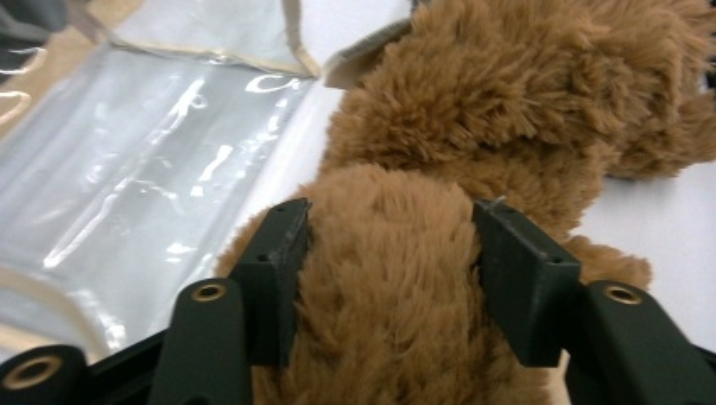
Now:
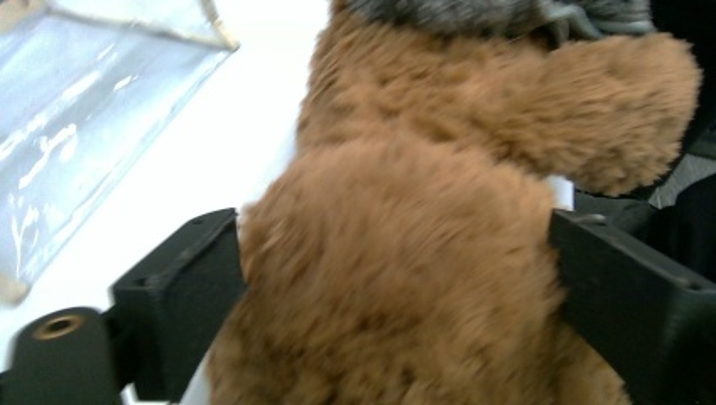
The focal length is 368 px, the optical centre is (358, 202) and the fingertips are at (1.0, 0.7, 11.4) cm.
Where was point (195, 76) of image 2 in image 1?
[278, 111]
